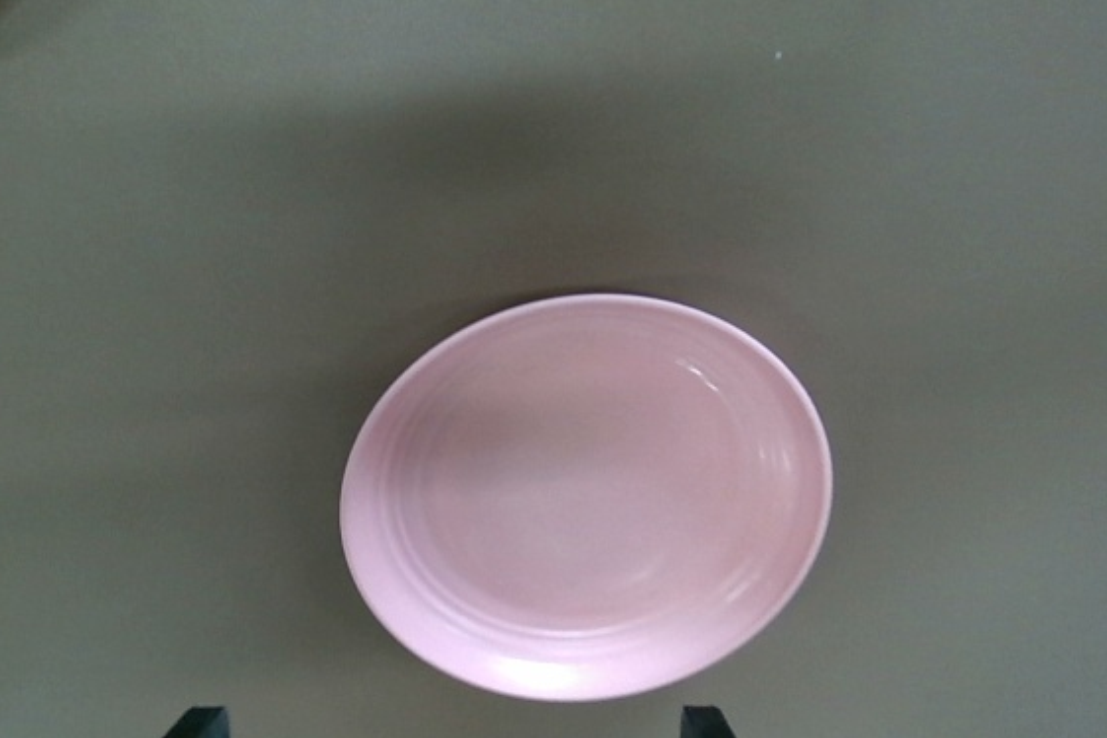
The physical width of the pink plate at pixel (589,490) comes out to 20 cm.
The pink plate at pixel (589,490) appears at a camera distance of 33 cm.
